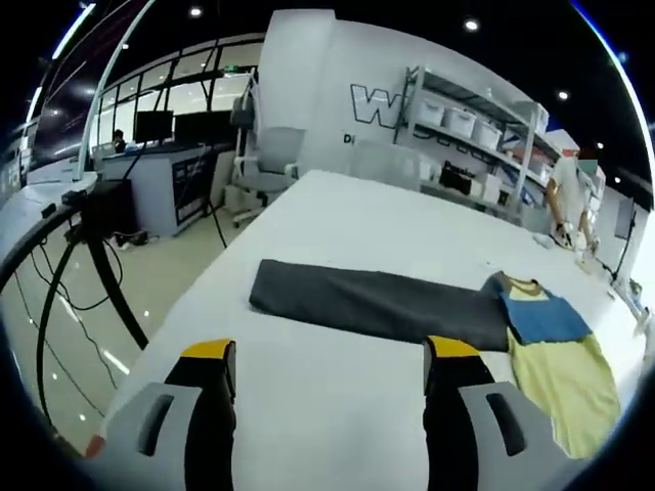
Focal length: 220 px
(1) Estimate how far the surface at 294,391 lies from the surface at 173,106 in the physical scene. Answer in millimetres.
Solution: 4253 mm
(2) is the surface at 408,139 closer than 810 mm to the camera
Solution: nope
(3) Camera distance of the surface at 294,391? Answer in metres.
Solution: 0.131 m
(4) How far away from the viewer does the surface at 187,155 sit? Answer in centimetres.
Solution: 137.5 cm
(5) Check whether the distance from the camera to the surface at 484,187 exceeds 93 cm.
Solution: yep
